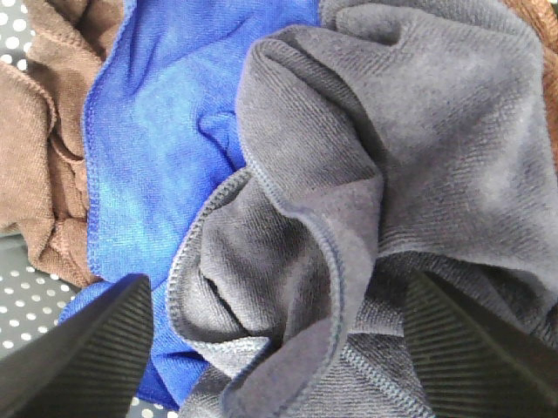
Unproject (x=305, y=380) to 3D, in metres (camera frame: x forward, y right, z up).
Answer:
(0.103, 0.007, -0.046)

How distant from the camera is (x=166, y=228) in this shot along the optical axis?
0.222m

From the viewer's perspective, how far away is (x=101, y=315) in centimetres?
9.2

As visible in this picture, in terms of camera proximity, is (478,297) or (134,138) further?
(134,138)

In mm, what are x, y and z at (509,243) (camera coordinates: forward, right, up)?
(126, 67, -15)

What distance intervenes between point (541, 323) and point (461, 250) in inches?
2.00

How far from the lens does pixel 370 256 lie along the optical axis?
13.5 centimetres

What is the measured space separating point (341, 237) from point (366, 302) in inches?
1.93

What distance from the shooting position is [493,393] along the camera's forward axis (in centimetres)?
7.8

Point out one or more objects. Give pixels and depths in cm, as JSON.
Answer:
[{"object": "blue towel", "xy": [156, 130], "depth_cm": 22.4}, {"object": "grey towel", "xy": [418, 174], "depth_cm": 14.9}, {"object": "brown towel", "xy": [39, 157], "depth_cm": 23.0}]

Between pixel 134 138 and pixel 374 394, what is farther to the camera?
pixel 134 138

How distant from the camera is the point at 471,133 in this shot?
0.128 meters

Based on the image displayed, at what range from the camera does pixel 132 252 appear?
21.6cm

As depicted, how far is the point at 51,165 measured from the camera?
242 mm

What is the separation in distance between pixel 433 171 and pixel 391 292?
0.050 m

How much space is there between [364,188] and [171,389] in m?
0.154

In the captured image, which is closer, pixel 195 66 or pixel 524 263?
pixel 524 263

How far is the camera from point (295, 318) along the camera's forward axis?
180mm
